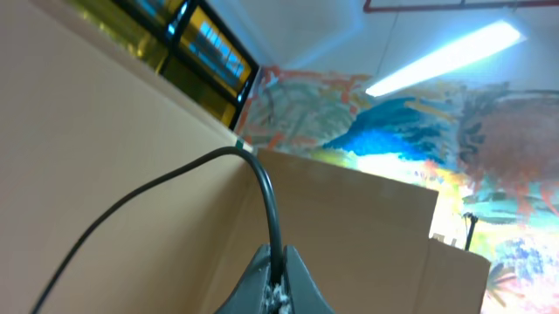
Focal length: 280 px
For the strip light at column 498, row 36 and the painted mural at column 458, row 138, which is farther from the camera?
The painted mural is further.
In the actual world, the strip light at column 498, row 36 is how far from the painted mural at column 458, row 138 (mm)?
They're about 915 millimetres apart.
